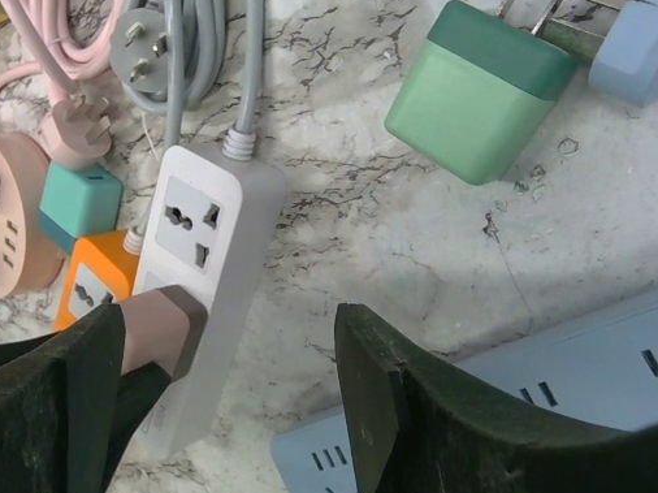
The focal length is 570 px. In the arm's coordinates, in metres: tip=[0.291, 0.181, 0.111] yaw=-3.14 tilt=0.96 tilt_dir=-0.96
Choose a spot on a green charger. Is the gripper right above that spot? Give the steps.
Green charger: pixel (492, 76)
Going straight down, the gripper lands at: (392, 264)
Gap right in the image ≈ 0.044 m
Gap up in the image ≈ 0.065 m
Image right, in the arm's axes = (cos(yaw), sin(yaw)) = (cos(-3.14), sin(-3.14)) = (-1.000, -0.002)
Image up, in the arm's axes = (-sin(yaw), cos(yaw)) = (0.002, -1.000)
Move = gap right × image right + gap up × image up = 0.044 × (-1.000, -0.002) + 0.065 × (0.002, -1.000) = (-0.044, -0.065) m
Goal = tip + move = (0.291, 0.181) + (-0.044, -0.065) = (0.247, 0.116) m
Length of the move = √((-0.044)² + (-0.065)²) = 0.078 m
Lined up (within 0.02 m)? 0.078 ≥ 0.02, so no
